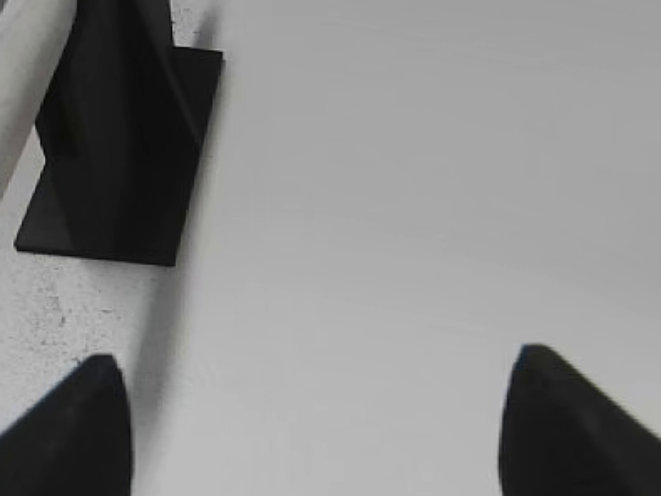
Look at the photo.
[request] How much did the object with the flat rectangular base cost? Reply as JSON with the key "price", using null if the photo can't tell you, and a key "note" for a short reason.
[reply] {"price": null, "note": "The photo does not show what it cost."}
[request] Next: the spot at 246,198 or the point at 2,109, which is closer to the camera?
[reply] The point at 2,109
[request] I'm wondering how far the spot at 124,257 is from the point at 2,109. [centimetres]
[reply] 14.7 cm
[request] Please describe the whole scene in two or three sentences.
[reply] The view is mostly a plain, pale grey surface with nothing resting on its open middle. At the upper left is a black object with a flat base, next to a light-coloured rounded bar and a patch of speckled surface. Two dark, blurry shapes at the bottom corners are probably the gripper's fingers.
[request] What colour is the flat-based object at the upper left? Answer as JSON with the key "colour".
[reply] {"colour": "black"}
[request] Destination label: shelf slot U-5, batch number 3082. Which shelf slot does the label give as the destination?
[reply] The label gives shelf slot U-5 as the destination.
